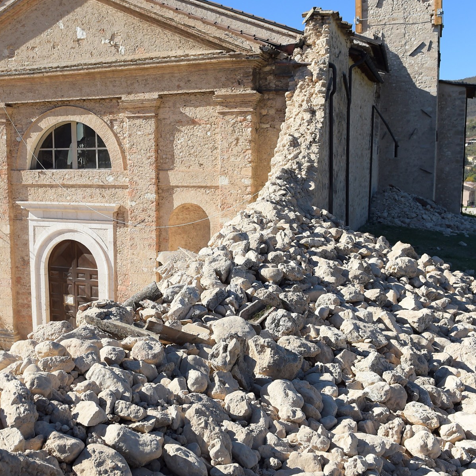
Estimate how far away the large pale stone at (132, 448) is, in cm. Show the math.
Endpoints: (103, 437), (160, 456)
Actual size ≈ 27.8 cm
Size in pixels = √((160 - 103)² + (456 - 437)²) = 60 px
Focal length ≈ 550 px
Depth = focal length · actual size / size in pixels = 550 · 27.8 / 60 = 254.8 cm
